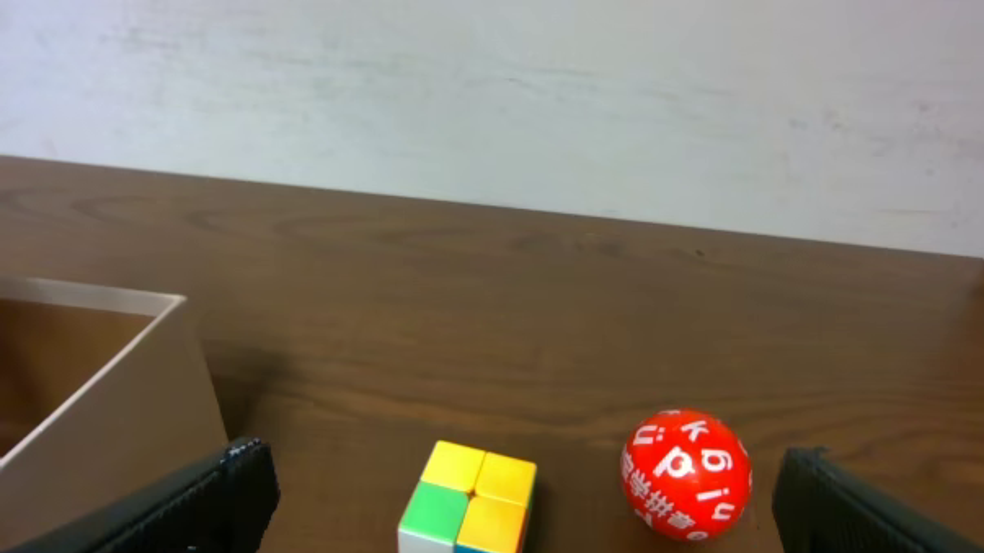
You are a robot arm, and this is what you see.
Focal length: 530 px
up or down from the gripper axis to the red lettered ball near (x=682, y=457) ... down
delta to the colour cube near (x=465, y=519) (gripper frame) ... left 0.021 m, down 0.104 m, forward 0.086 m
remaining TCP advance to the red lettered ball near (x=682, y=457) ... 0.119 m
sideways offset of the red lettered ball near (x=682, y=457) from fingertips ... right 0.076 m
